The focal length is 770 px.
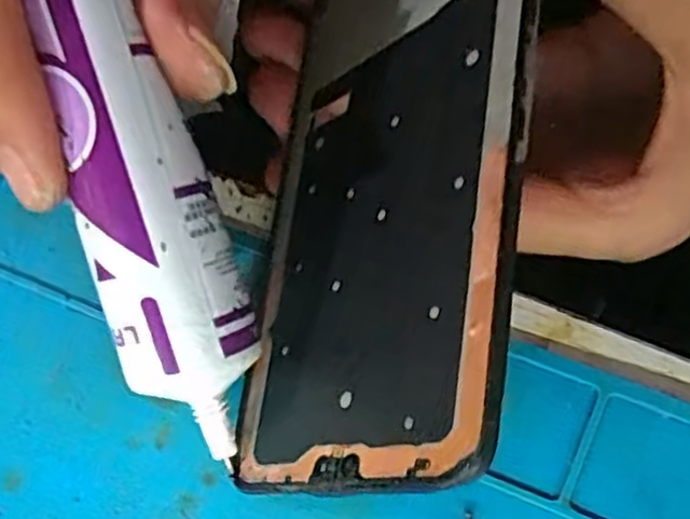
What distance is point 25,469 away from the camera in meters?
0.167

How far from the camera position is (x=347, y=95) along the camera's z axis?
7.29 inches

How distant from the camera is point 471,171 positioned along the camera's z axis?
14.1cm

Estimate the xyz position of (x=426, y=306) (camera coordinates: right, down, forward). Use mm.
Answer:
(14, 9, 136)

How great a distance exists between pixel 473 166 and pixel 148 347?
2.69 inches

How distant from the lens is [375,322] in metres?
0.146

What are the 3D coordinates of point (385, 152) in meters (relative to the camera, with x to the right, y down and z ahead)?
(0.008, -0.021, 0.165)

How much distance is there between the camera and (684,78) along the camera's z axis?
0.182 m

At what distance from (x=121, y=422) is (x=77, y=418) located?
1.0 centimetres

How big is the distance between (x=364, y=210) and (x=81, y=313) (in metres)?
0.074

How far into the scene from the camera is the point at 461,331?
12.7 cm

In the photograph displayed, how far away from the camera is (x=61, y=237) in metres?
0.192

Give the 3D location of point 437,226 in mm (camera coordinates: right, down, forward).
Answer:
(17, -5, 142)

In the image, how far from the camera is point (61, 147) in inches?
5.57

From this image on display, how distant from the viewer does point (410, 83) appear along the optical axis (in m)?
0.169

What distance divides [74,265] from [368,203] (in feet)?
0.252
